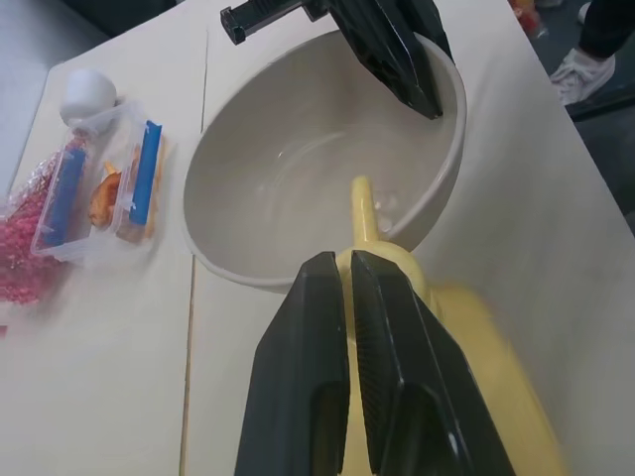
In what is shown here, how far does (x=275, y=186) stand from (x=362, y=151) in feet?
0.171

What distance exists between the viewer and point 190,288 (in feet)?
1.286

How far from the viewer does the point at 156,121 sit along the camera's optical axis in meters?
0.535

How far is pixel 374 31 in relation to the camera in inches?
6.06

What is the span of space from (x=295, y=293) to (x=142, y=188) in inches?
16.14

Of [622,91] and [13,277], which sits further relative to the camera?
[622,91]

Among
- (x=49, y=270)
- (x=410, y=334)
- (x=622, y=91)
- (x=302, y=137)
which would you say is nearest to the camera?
(x=410, y=334)

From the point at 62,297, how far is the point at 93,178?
0.154 metres

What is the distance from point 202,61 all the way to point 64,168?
234 millimetres

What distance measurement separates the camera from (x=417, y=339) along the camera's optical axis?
2.50 inches

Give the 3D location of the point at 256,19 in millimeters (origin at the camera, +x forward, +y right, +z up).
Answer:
(202, -32, 115)

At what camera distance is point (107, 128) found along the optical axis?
0.528m

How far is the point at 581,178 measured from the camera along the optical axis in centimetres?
29.8

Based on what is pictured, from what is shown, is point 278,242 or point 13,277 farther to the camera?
point 13,277

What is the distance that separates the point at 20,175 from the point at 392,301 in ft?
2.431

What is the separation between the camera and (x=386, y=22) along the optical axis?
152 mm

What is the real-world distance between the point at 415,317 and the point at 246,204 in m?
0.158

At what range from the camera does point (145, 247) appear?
1.450 feet

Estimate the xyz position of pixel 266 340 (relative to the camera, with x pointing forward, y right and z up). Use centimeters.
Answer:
(6.9, -0.9, -1.8)

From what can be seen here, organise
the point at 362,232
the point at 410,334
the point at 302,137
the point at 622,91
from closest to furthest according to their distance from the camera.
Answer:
the point at 410,334 < the point at 362,232 < the point at 302,137 < the point at 622,91

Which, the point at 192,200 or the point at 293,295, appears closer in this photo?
the point at 293,295

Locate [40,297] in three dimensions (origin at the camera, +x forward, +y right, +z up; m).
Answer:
(0.475, -0.341, -0.072)

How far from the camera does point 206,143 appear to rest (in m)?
0.206
